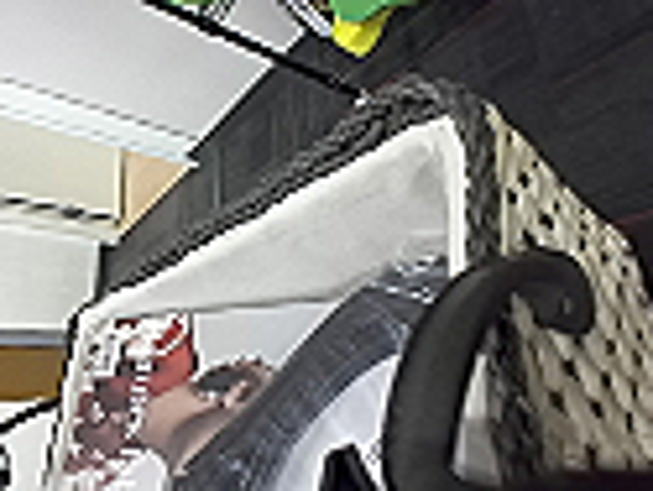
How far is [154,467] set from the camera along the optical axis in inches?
12.20

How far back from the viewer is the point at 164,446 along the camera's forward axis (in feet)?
1.027

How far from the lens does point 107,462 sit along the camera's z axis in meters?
0.319

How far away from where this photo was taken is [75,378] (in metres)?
0.345

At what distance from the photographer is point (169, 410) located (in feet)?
1.044

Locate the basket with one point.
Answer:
[619,326]
